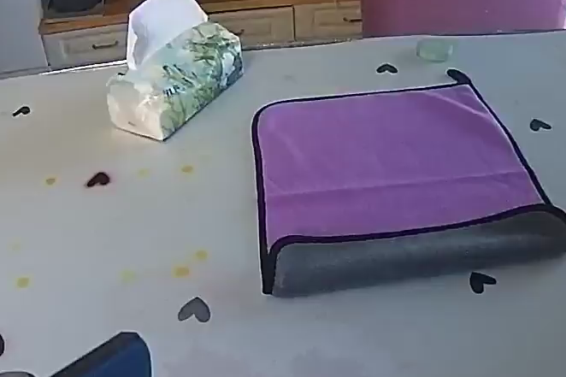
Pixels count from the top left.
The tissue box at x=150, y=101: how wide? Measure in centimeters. 9.0 centimeters wide.
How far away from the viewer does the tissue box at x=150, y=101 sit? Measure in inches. Estimated at 27.7 inches.
